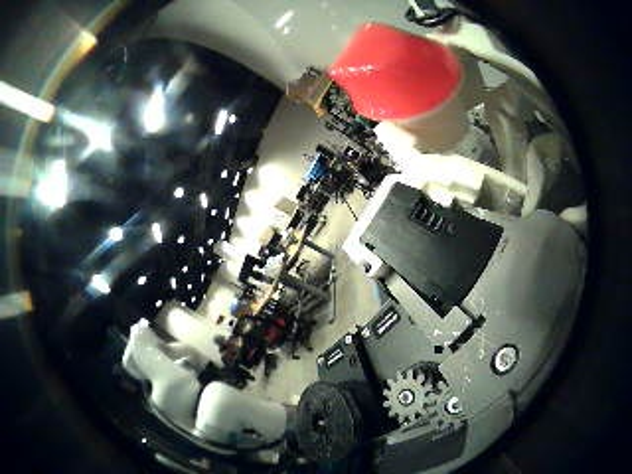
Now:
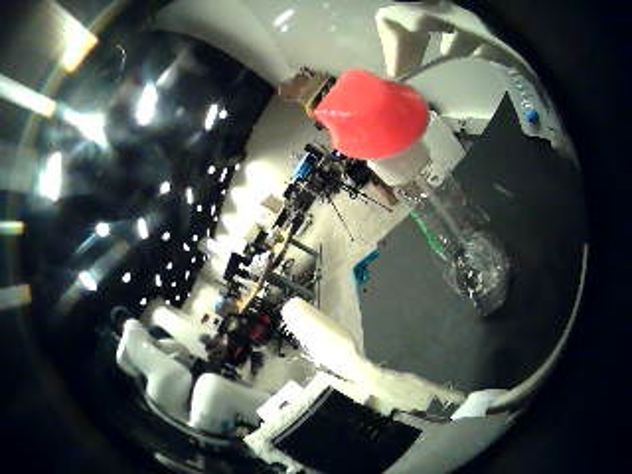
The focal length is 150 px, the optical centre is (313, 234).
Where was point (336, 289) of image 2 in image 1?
[352, 290]
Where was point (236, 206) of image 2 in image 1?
[249, 209]
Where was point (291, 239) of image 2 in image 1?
[305, 241]
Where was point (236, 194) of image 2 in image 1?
[249, 197]
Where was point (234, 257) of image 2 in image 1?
[248, 259]
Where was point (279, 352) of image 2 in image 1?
[293, 354]
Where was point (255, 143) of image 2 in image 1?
[266, 146]
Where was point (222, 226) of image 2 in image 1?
[236, 229]
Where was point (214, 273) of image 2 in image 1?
[229, 275]
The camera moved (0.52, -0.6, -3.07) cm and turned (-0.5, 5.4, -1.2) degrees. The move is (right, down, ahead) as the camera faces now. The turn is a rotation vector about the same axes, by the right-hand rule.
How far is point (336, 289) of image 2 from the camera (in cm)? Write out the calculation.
In image 1: (352, 290)
Lens distortion: small
With the camera's turn undone = (352, 290) rotated by (0.5, -5.4, 1.2) degrees = (336, 288)
Parallax in y = 288 - 289 = -1 px, too small to triangulate
Estimated depth ≈ 169.2 cm
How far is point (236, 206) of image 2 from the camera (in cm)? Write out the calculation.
In image 1: (249, 209)
Lens distortion: too large to triangulate
Estimated depth ≈ 593.4 cm
